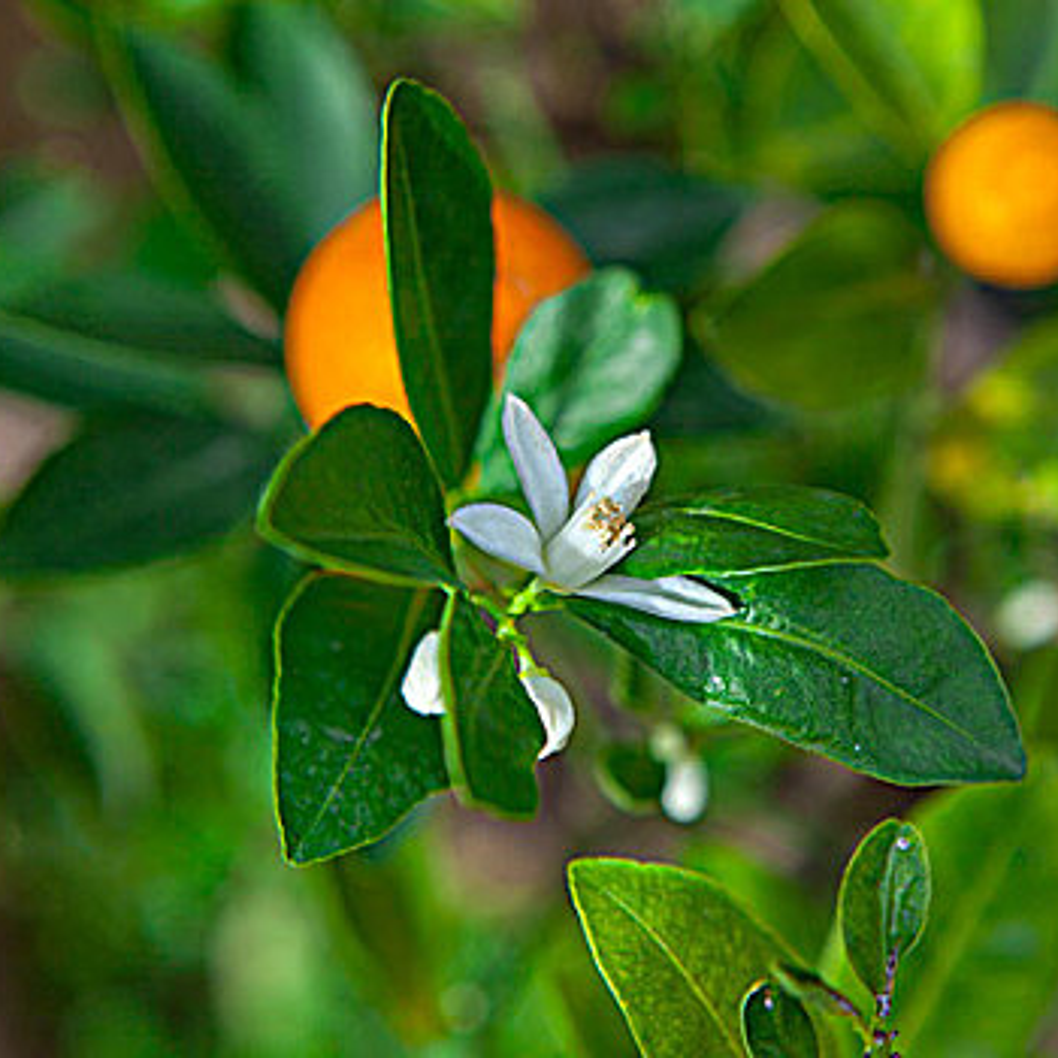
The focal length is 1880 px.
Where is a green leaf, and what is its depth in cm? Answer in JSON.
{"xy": [838, 669], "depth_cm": 19.9}
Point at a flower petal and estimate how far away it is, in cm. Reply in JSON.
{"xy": [663, 597], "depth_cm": 20.3}
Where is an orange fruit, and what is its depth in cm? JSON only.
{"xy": [364, 309], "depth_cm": 23.5}
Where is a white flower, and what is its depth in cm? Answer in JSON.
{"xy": [581, 524], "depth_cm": 20.5}
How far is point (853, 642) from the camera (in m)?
0.199
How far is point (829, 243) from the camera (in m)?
0.293
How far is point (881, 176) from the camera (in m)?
0.322
